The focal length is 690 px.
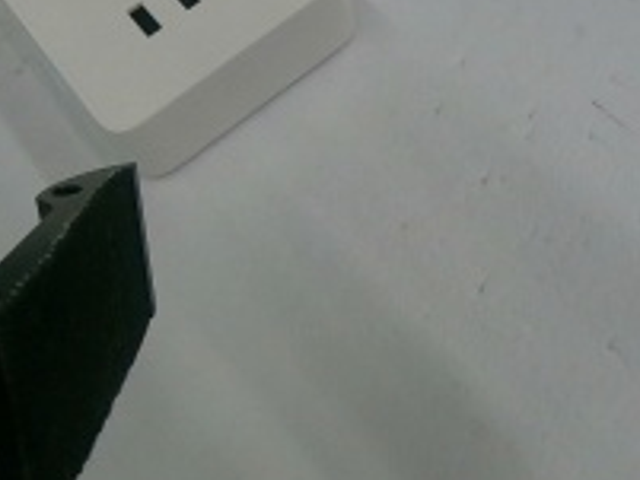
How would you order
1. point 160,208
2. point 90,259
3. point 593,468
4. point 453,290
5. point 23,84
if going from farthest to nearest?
point 23,84 → point 160,208 → point 453,290 → point 593,468 → point 90,259

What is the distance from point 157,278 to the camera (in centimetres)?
20.7

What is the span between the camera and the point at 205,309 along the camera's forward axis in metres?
0.201

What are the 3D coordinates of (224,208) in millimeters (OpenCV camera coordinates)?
(-29, -10, 212)

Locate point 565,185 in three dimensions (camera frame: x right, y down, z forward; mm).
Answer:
(72, -16, 200)

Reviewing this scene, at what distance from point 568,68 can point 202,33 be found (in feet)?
0.369

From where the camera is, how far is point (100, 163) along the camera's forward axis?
22.3 cm

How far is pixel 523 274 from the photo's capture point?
193mm

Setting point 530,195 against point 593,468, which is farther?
point 530,195

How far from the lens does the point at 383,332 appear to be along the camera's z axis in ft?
0.631

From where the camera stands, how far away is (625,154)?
0.201 metres

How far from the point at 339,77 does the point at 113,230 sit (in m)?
0.135

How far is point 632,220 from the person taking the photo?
19.4 cm

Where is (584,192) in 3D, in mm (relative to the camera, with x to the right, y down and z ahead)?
(77, -14, 199)

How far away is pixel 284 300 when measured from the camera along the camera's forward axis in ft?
0.654

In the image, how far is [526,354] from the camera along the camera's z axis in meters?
0.185

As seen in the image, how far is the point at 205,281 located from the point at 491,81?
108 millimetres

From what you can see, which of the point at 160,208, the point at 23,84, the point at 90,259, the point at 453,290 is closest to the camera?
the point at 90,259

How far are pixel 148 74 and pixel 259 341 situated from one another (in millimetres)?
81

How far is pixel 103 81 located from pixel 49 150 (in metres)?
0.043

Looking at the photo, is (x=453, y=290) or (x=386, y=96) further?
(x=386, y=96)

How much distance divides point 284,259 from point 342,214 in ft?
0.071

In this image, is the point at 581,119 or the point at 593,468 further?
the point at 581,119
